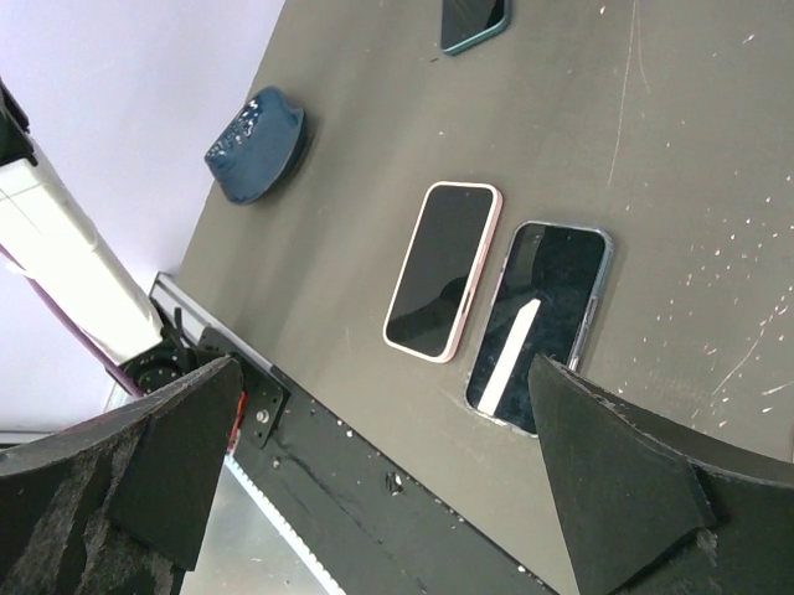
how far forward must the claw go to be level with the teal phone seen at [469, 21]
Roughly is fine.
0.41 m.
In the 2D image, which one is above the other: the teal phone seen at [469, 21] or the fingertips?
The teal phone seen at [469, 21].
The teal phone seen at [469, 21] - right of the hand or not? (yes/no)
Yes.
